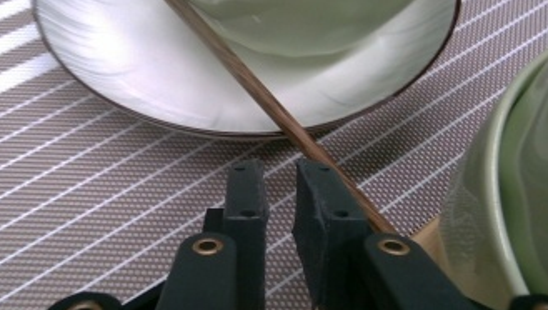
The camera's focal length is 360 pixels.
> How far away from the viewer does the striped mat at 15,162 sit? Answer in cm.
about 14.2cm
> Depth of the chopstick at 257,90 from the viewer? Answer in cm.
about 12.2cm
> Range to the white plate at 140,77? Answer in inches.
about 6.1in
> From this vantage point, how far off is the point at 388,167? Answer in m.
about 0.155m
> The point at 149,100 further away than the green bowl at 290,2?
yes
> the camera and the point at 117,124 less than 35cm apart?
yes
